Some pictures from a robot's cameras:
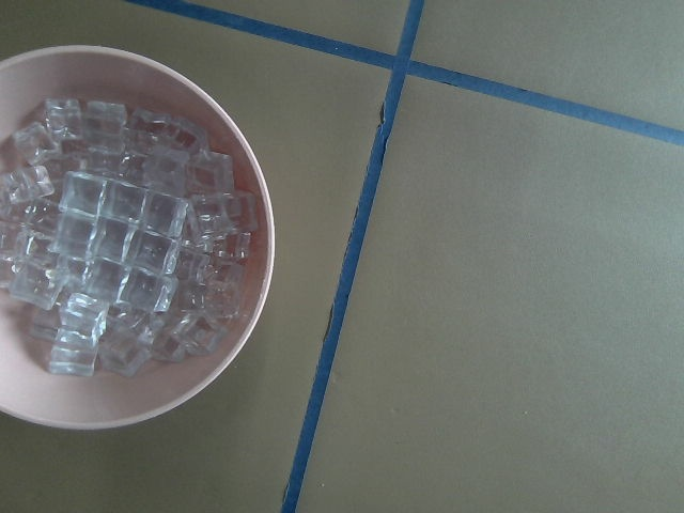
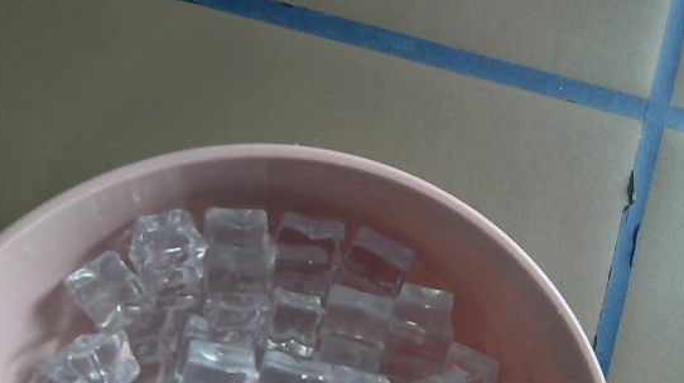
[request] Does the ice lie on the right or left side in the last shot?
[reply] left
